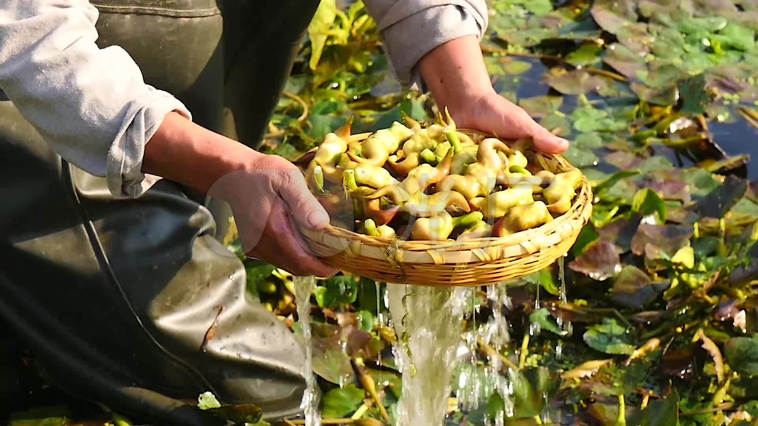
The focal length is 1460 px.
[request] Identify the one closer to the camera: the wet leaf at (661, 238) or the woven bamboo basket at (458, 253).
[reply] That would be the woven bamboo basket.
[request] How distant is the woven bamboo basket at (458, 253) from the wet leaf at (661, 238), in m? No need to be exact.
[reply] roughly 0.70 metres
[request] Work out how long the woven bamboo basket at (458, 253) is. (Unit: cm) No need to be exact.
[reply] 29 centimetres or so.
